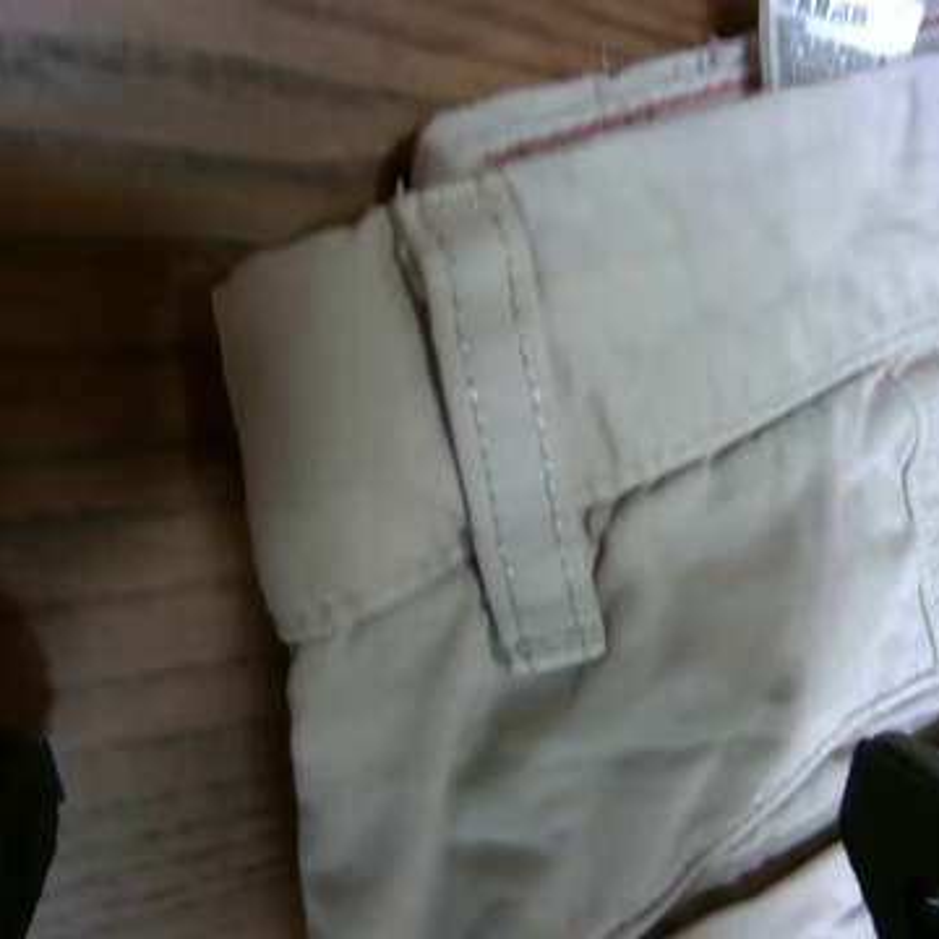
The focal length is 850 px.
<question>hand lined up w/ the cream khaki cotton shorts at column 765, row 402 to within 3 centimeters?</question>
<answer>No</answer>
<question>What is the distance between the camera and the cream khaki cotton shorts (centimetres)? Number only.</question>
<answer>10.5</answer>
